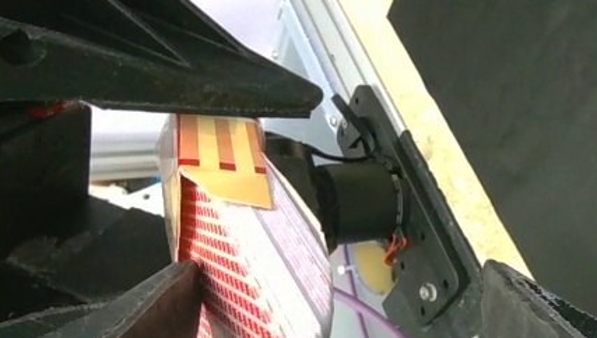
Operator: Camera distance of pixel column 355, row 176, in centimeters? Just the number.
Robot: 45
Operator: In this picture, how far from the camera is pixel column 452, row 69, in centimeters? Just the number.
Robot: 41
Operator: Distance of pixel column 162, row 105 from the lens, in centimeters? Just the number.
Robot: 16
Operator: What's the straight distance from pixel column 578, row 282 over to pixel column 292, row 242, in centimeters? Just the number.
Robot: 26
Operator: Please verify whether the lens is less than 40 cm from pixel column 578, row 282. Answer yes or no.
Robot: yes
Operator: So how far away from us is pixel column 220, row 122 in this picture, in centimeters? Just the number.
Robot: 16
